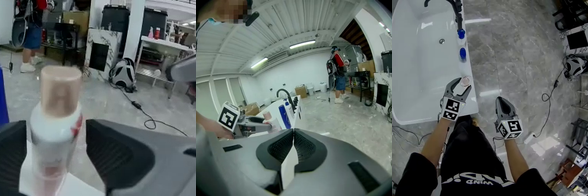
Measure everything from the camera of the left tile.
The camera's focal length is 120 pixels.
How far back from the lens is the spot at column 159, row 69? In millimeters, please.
Looks like 2274 mm.
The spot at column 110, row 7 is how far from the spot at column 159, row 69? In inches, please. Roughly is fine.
It comes to 62 in.
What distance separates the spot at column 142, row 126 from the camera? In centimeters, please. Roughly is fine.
Roughly 128 cm from the viewpoint.
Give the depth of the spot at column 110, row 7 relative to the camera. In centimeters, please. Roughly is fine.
Somewhere near 202 cm.
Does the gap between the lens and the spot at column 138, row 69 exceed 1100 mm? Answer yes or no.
yes
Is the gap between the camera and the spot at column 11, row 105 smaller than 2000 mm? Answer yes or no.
yes
